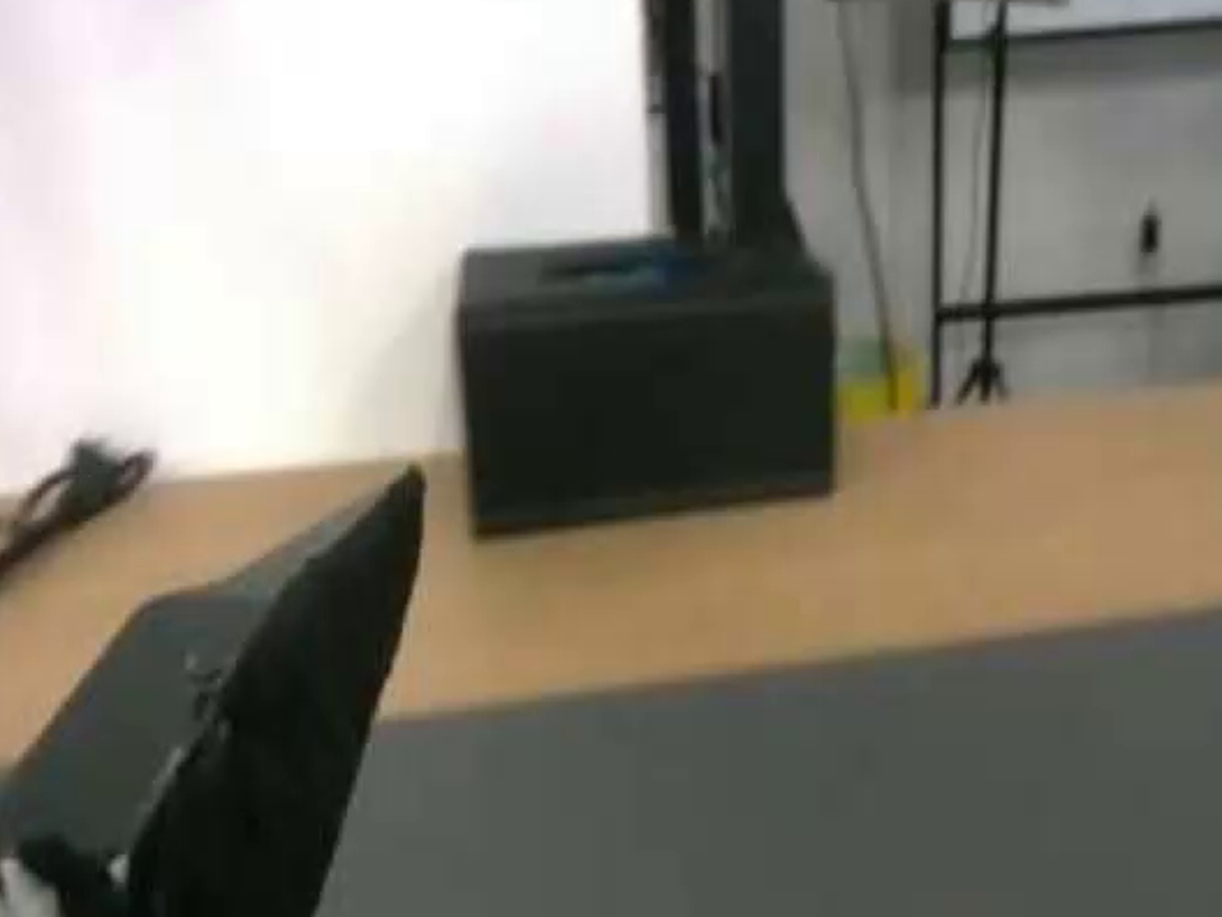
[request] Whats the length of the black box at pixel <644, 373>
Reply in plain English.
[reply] The estimate for the length of the black box at pixel <644, 373> is 19 cm.
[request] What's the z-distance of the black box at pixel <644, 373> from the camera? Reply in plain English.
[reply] Looking through the camera, the black box at pixel <644, 373> is about 58 cm away.
